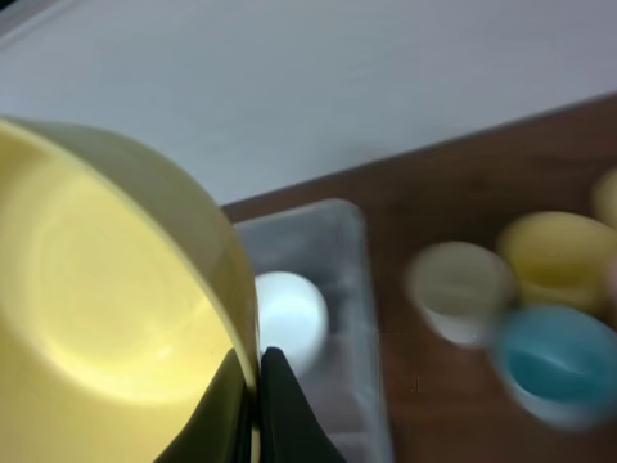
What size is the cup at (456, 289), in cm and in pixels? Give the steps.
Physical size ≈ 8.4 cm
Edge pixels: (436, 331), (478, 246)
Size in the image = √((478 − 436)² + (331 − 246)²) = 95 px
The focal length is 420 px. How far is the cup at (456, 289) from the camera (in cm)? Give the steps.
Depth = focal length × physical size / size in the image = 420 × 8.4 / 95 = 37.1 cm
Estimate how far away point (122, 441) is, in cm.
14.1
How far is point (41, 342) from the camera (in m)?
0.146
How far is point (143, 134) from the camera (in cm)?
56.5
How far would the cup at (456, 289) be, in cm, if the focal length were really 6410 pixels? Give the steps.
Depth = focal length × physical size / size in the image = 6410 × 8.4 / 95 = 566.8 cm
